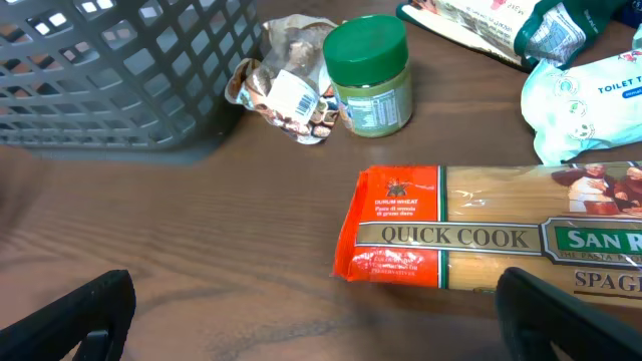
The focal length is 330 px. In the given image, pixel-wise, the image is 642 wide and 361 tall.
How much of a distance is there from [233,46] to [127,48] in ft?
0.391

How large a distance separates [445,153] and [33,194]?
466 mm

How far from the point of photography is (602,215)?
16.9 centimetres

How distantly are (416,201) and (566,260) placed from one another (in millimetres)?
81

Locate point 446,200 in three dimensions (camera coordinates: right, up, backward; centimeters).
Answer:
(7.9, -1.3, -19.9)

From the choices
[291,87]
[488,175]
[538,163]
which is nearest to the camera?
[488,175]

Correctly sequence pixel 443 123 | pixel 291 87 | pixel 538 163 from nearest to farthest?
pixel 538 163
pixel 443 123
pixel 291 87

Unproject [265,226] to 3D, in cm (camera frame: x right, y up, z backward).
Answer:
(-4.3, -3.9, -26.7)

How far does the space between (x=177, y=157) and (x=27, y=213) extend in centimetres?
19.8

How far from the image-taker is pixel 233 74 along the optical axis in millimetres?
336

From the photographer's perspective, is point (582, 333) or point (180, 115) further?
point (180, 115)

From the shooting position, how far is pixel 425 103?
0.988ft

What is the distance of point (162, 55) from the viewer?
0.846 ft

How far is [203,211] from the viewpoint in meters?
0.297

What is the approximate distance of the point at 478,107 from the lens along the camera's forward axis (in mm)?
281

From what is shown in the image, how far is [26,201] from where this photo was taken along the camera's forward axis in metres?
0.385

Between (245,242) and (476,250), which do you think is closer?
(476,250)

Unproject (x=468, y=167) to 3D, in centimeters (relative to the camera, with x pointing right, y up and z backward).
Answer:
(10.1, 0.7, -21.7)

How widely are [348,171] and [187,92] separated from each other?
0.160 m

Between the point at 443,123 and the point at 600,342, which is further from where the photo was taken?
the point at 443,123

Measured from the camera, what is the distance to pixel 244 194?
0.296 meters

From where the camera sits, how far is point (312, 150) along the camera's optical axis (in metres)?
0.305

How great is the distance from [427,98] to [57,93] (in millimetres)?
340
